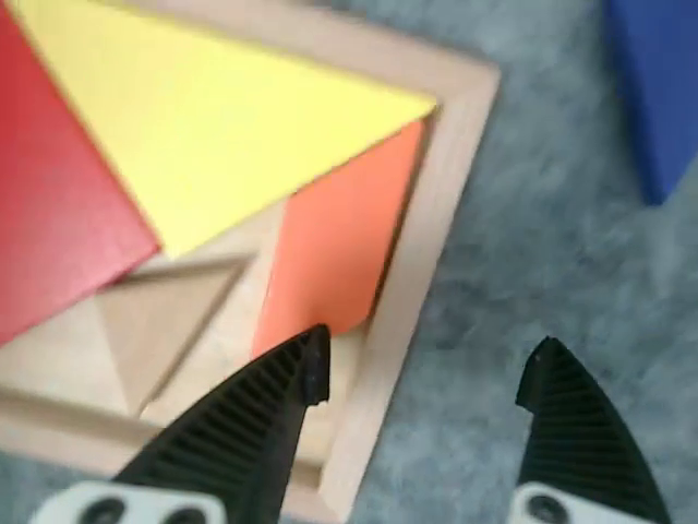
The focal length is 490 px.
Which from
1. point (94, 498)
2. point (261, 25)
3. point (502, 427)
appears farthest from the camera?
point (502, 427)

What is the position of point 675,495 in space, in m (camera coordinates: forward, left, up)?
(0.141, -0.095, -0.068)

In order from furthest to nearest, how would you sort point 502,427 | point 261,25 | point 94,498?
point 502,427 > point 261,25 > point 94,498

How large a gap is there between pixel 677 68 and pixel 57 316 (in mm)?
157

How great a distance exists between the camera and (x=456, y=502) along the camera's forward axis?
0.143m

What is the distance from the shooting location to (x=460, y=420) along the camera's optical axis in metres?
0.137

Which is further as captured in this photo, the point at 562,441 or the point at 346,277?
the point at 346,277

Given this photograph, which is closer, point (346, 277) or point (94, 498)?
point (94, 498)

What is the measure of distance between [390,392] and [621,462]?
58 millimetres

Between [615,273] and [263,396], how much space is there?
0.092 meters

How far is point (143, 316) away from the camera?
0.417ft

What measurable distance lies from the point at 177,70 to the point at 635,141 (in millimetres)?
104

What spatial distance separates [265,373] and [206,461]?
24 millimetres

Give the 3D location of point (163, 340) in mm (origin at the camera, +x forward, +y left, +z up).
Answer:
(129, 47, -22)

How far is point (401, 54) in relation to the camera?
0.108 metres

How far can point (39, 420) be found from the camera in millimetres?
131

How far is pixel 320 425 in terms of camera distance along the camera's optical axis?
5.37 inches

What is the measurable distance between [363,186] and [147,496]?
7.5 centimetres

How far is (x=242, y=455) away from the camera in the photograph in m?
0.085

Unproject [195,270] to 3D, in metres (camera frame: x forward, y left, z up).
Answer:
(0.125, 0.037, -0.004)

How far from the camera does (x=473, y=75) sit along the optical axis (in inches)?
4.26

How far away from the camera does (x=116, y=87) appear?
0.361 ft

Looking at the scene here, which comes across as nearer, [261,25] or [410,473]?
[261,25]
